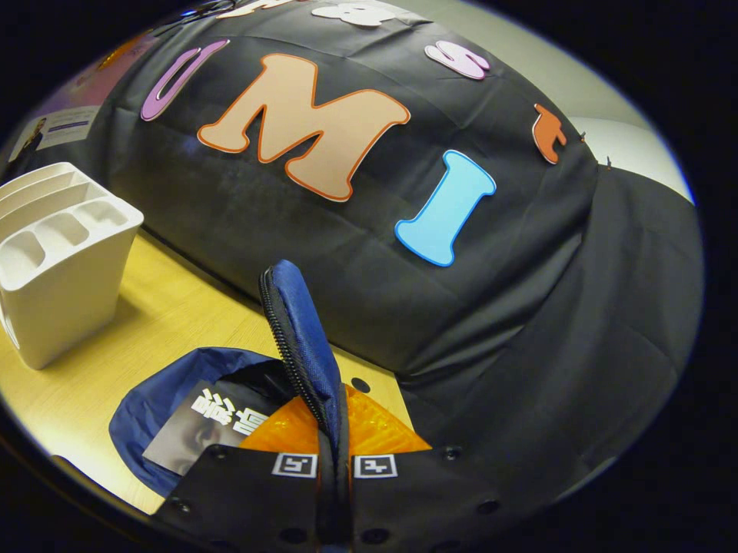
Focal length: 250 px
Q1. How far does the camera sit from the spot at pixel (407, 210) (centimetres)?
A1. 51.7 cm.

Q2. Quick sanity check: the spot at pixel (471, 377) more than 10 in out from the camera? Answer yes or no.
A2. Yes.

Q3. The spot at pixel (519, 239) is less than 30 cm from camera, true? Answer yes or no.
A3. No.

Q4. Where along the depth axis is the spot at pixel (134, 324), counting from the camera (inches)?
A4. 9.5 in.

